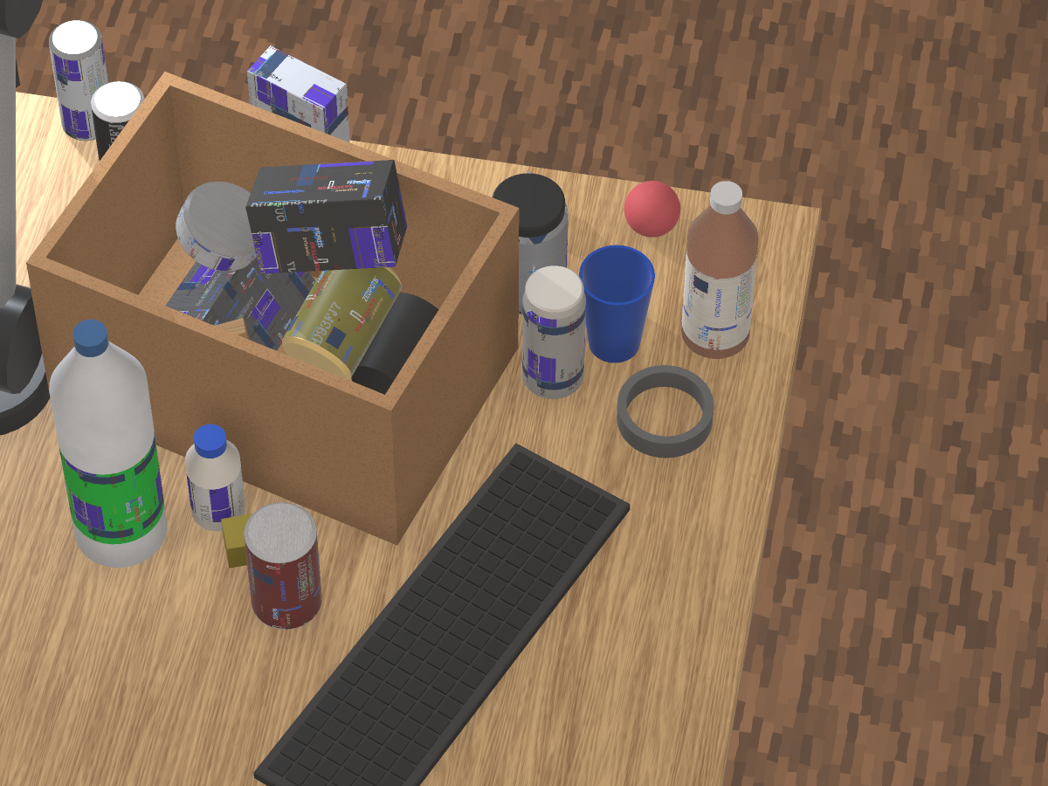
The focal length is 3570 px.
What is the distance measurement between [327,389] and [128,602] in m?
0.301

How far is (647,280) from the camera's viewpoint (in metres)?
3.453

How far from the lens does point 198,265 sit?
3465mm

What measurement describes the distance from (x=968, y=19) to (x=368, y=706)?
2093 millimetres

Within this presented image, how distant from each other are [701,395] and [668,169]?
1438mm

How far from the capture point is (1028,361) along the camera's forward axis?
184.06 inches

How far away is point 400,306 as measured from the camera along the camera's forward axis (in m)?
3.447

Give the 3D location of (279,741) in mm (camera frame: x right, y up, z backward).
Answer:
(-222, -316, -3239)

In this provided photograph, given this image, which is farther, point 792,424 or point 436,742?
point 792,424

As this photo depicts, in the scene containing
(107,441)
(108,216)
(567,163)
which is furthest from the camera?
(567,163)

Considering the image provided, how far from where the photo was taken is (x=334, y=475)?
10.936 ft

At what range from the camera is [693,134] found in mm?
4898

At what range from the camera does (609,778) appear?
3.232m

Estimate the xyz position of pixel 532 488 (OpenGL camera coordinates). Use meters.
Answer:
(0.008, -0.091, -3.396)

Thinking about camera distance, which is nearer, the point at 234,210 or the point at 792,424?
the point at 234,210

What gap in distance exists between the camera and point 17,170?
3644 mm

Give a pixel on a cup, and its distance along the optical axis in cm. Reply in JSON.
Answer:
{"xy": [616, 300], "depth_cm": 350.7}

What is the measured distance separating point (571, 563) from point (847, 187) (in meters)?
1.608

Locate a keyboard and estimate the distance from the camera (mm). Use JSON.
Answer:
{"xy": [449, 630], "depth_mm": 3306}
